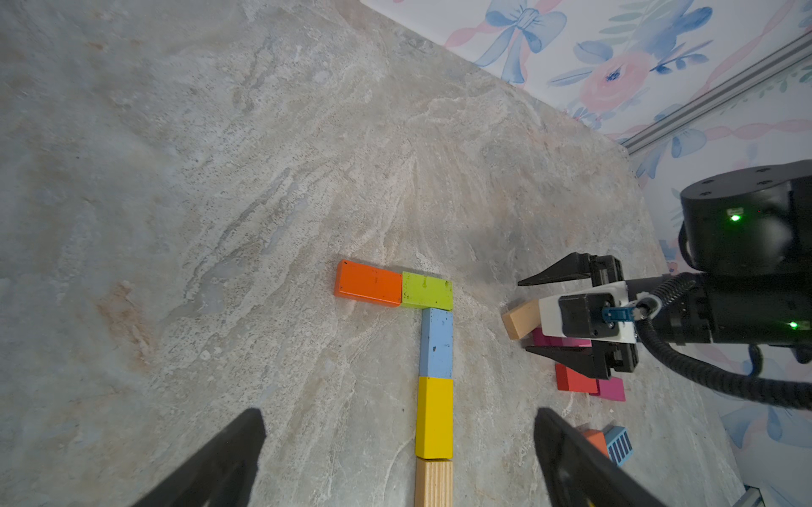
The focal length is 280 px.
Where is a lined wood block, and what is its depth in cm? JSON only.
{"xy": [435, 472], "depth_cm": 23.7}
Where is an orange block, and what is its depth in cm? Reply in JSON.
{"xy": [368, 284], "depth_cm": 25.6}
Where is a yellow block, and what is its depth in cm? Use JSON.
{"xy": [435, 389], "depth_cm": 25.9}
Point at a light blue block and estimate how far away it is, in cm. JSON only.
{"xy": [438, 319], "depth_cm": 28.2}
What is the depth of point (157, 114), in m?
0.228
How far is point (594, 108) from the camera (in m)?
0.647
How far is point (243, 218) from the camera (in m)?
0.237
